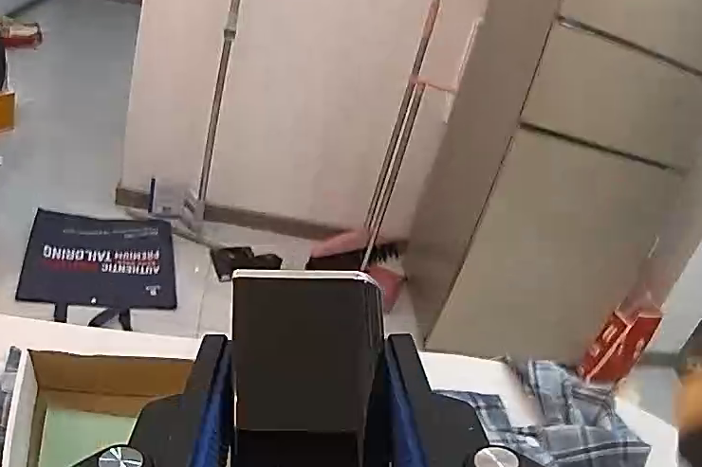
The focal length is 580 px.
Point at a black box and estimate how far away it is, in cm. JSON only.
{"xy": [304, 367], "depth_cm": 10.1}
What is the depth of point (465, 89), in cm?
159.5
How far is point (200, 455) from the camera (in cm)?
8.0
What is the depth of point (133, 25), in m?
3.51
